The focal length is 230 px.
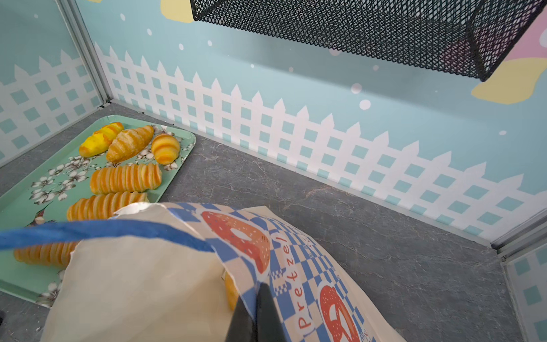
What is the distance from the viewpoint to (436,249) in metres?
0.506

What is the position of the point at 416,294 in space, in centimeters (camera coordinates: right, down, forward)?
(26.1, 21.4, 43.7)

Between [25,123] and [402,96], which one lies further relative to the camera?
[25,123]

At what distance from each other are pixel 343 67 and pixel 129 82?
65.1cm

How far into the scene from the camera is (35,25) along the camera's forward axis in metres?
0.532

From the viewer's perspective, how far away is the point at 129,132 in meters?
0.551

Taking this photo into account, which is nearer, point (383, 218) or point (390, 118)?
point (390, 118)

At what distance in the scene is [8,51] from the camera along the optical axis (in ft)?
1.641

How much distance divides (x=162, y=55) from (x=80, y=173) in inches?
13.71

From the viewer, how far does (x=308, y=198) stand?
0.550 metres

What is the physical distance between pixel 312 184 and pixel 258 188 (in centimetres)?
13.8

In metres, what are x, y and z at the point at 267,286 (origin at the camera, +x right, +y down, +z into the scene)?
(-0.003, 0.043, 0.091)

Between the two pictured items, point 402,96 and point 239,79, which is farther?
point 239,79

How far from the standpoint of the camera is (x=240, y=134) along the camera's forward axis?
65.1 cm

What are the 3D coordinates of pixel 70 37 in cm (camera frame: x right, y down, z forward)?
(-59.5, -36.6, 61.2)

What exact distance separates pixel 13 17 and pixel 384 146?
0.916 meters

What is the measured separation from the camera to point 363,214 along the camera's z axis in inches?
21.32

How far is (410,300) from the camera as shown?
427 mm

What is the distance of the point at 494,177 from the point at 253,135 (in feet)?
1.726

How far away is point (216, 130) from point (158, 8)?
310 mm

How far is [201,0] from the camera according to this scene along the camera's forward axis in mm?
312
